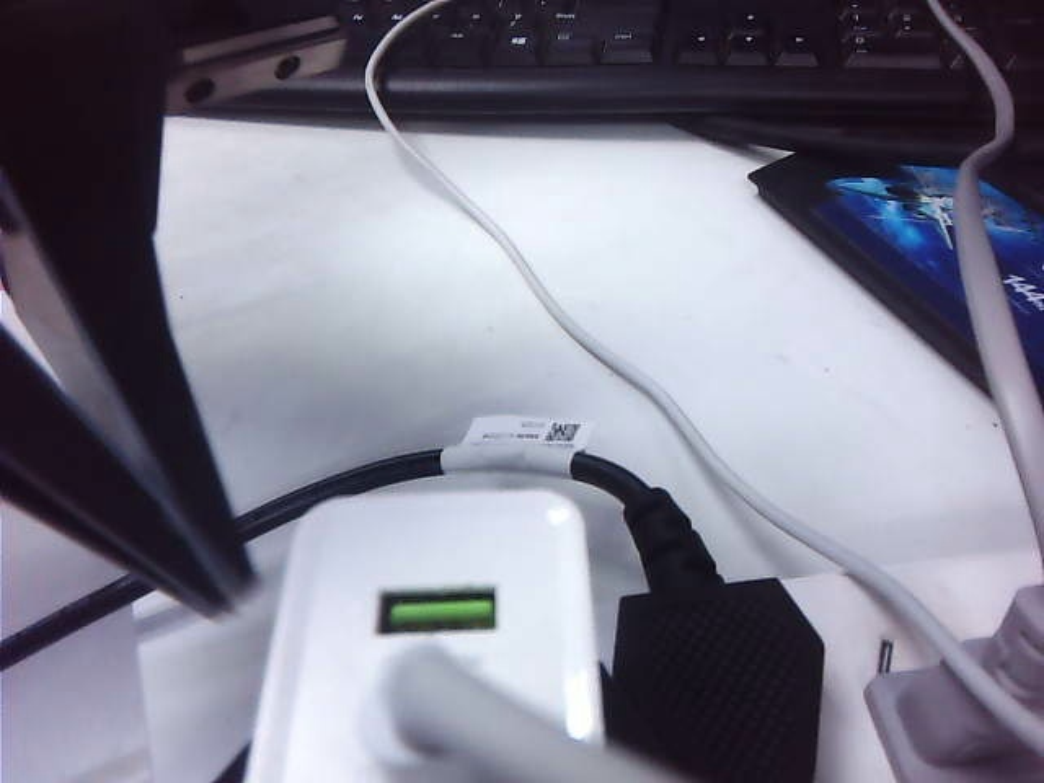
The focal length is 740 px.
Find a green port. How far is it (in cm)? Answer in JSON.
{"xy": [436, 612], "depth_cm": 7.8}
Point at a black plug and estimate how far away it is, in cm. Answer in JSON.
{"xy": [710, 661], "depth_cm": 12.4}
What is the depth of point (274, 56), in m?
0.158
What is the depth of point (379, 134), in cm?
33.7
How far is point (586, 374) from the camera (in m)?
0.235
